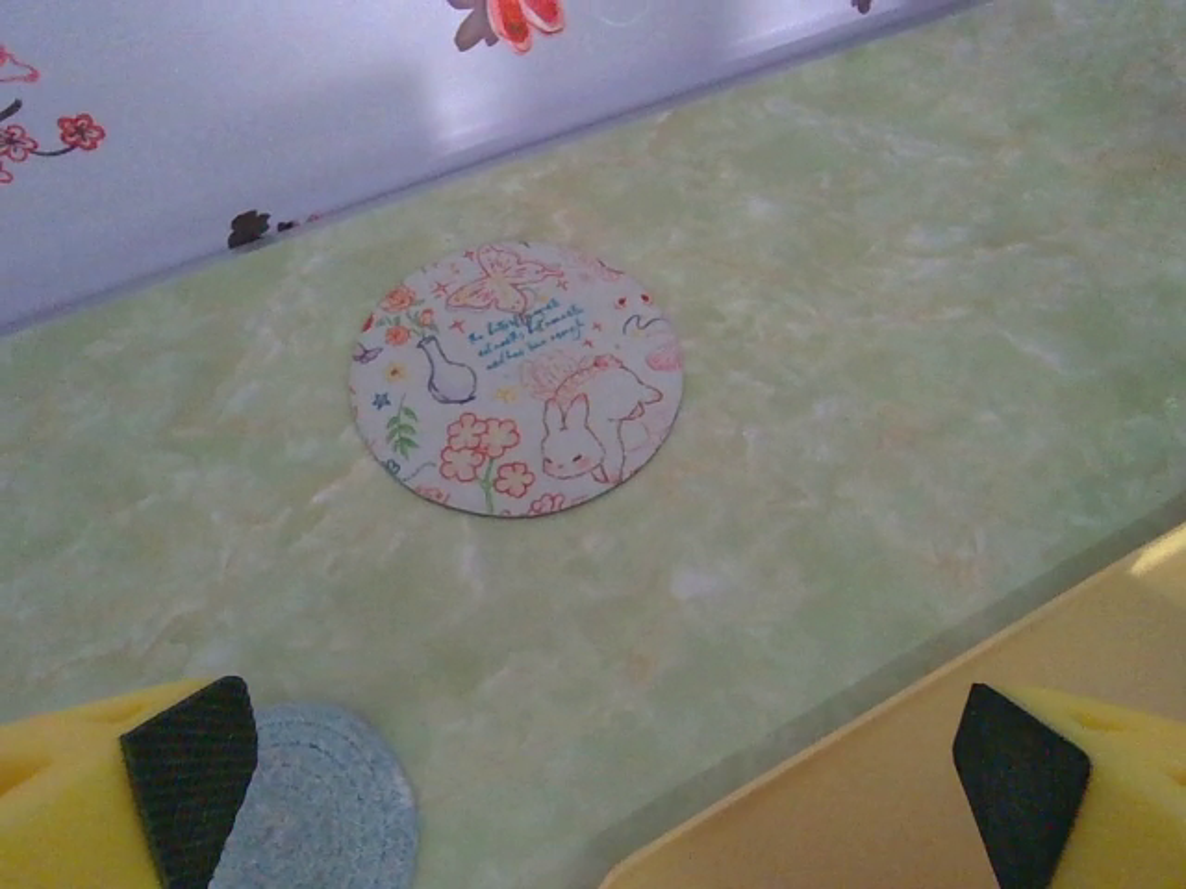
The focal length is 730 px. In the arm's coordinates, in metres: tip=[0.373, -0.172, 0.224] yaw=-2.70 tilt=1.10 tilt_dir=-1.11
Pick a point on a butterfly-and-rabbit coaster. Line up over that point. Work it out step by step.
Butterfly-and-rabbit coaster: pixel (516, 371)
Going straight down, the gripper lands at: (619, 837)
Error right in the picture ≈ -0.054 m
Error up in the picture ≈ 0.217 m
Picture right, in the arm's axes = (cos(yaw), sin(yaw)) = (cos(-2.70), sin(-2.70)) = (-0.904, -0.427)
Picture up, in the arm's axes = (-sin(yaw), cos(yaw)) = (0.427, -0.904)
Move = error right × picture right + error up × picture up = -0.054 × (-0.904, -0.427) + 0.217 × (0.427, -0.904) = (0.141, -0.173) m
Target = tip + move = (0.373, -0.172) + (0.141, -0.173) = (0.514, -0.345) m
Distance to move = √(0.141² + (-0.173)²) = 0.223 m
Lined up already (within 0.02 m)? 0.223 ≥ 0.02, so no
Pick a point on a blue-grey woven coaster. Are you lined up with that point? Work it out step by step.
Blue-grey woven coaster: pixel (327, 815)
Going straight down, the gripper lands at: (619, 837)
Error right in the picture ≈ -0.110 m
Error up in the picture ≈ 0.004 m
Picture right, in the arm's axes = (cos(yaw), sin(yaw)) = (cos(-2.70), sin(-2.70)) = (-0.904, -0.427)
Picture up, in the arm's axes = (-sin(yaw), cos(yaw)) = (0.427, -0.904)
Move = error right × picture right + error up × picture up = -0.110 × (-0.904, -0.427) + 0.004 × (0.427, -0.904) = (0.101, 0.043) m
Target = tip + move = (0.373, -0.172) + (0.101, 0.043) = (0.474, -0.129) m
Distance to move = √(0.101² + 0.043²) = 0.110 m
Lined up (within 0.02 m)? 0.110 ≥ 0.02, so no
